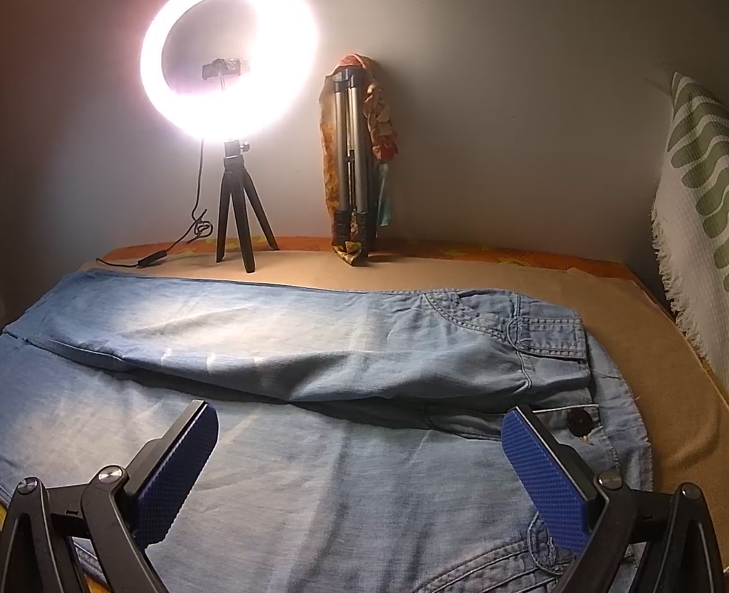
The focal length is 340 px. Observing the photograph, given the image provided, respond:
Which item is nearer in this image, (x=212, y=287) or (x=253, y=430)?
(x=253, y=430)

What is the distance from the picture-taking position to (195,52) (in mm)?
442

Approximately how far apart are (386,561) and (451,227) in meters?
0.522

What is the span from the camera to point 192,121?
416mm

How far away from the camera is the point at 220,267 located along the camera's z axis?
527 mm

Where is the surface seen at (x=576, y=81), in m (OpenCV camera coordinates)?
(0.356, -0.355, 0.411)

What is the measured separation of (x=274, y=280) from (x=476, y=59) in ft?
1.534

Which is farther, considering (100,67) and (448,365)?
(100,67)

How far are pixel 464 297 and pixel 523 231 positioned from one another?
26.1cm

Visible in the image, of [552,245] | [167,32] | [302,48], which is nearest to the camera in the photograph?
[167,32]

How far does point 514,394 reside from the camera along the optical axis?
25.2 cm

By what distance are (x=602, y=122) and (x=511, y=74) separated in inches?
7.19

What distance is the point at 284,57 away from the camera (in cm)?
44.2

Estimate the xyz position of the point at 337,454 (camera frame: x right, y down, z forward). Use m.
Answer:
(-0.018, 0.114, 0.230)

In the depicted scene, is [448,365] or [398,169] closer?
[448,365]

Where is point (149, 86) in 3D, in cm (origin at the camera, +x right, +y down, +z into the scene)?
(-30.8, -30.5, 36.0)

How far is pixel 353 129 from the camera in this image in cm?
46.2

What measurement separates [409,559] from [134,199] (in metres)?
0.816

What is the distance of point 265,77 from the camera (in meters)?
0.460

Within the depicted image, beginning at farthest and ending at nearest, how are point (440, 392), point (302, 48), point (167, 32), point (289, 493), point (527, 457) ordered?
point (302, 48), point (167, 32), point (440, 392), point (289, 493), point (527, 457)

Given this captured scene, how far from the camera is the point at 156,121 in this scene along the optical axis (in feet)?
1.761

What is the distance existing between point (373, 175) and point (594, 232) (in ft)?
1.375

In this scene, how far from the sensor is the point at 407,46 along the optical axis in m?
0.435
